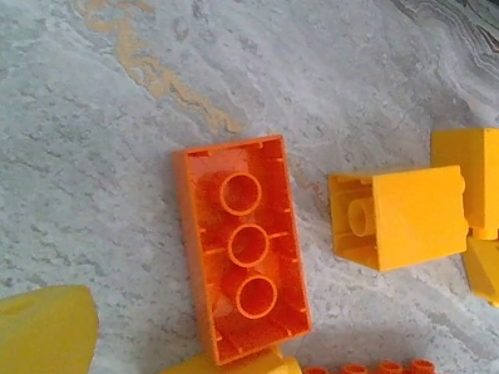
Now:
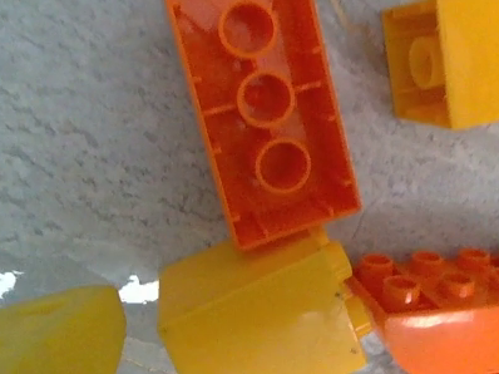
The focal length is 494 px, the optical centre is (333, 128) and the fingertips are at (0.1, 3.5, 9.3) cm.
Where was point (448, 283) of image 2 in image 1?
out of view
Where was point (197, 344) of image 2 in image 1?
out of view
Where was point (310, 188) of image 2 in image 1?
[273, 314]
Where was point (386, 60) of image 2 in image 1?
[330, 211]
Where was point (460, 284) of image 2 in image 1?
out of view
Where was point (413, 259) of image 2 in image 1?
[343, 371]
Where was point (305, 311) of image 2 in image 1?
out of view
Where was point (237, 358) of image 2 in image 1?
out of view
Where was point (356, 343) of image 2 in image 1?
out of view
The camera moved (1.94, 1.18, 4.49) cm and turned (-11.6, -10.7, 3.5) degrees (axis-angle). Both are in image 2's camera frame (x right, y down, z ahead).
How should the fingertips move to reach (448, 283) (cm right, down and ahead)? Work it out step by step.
Match in image 1: out of view, so can't triangulate
Depth by eye ≈ 12.6 cm
Right of the camera = (x − centre x) × depth / focal length = (448 − 333) × 12.6 / 494 = 2.9 cm
Down from the camera = (y − centre y) × depth / focal length = (283 − 128) × 12.6 / 494 = 4.0 cm
From the fingertips = (right, down, depth) − fingertips = (2.9, 4.0, 12.6) − (0.1, 3.5, 9.3) = (2.8, 0.5, 3.3) cm
If I closed now, would that point be between the fingertips? no
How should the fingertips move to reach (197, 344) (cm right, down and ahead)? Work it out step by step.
Match in image 1: out of view, so can't triangulate
Depth by eye ≈ 10.1 cm
Right of the camera = (x − centre x) × depth / focal length = (197 − 333) × 10.1 / 494 = -2.8 cm
Down from the camera = (y − centre y) × depth / focal length = (344 − 128) × 10.1 / 494 = 4.4 cm
From the fingertips = (right, down, depth) − fingertips = (-2.8, 4.4, 10.1) − (0.1, 3.5, 9.3) = (-2.9, 0.9, 0.8) cm
If I closed now, would that point be between the fingertips? maybe
